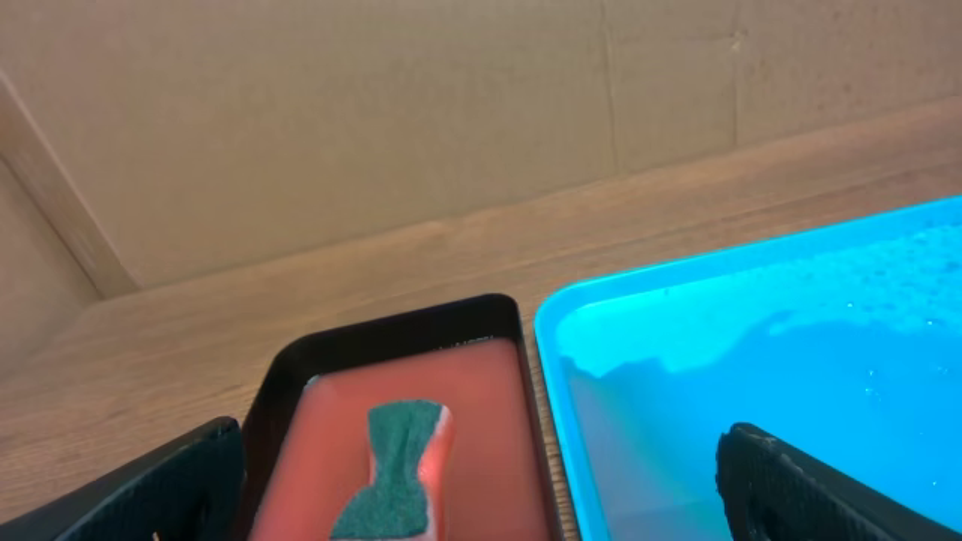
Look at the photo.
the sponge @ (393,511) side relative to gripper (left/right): left
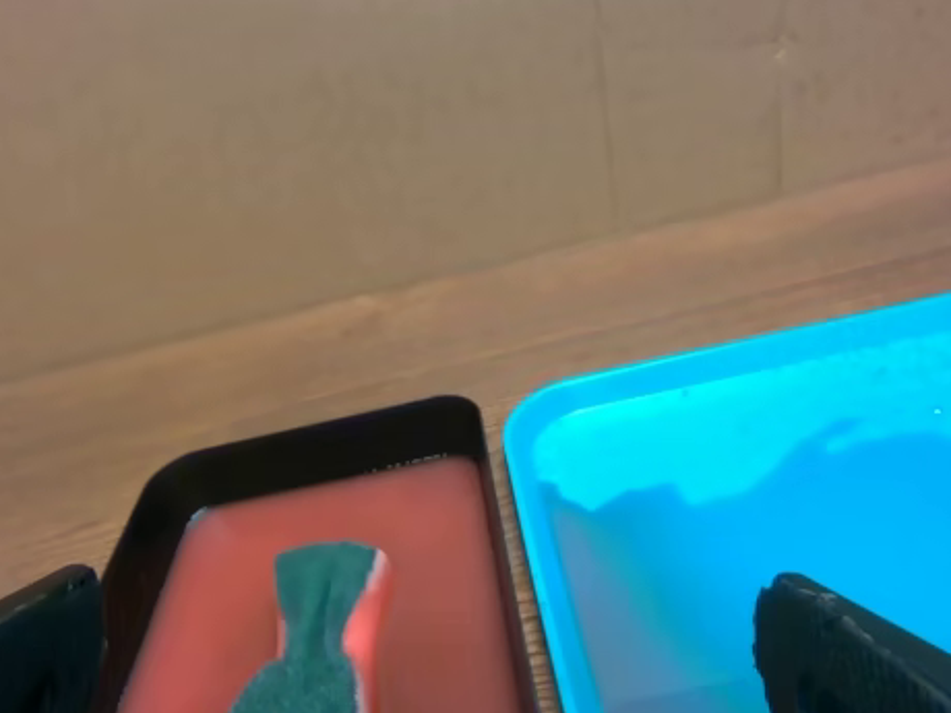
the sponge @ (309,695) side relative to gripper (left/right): left
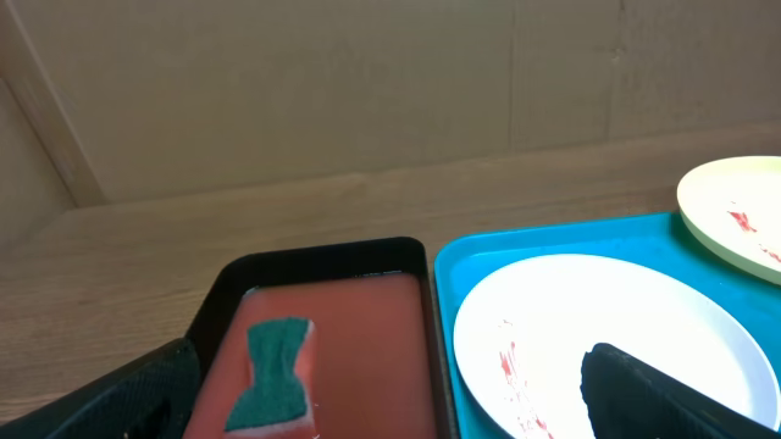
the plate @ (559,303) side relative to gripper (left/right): right
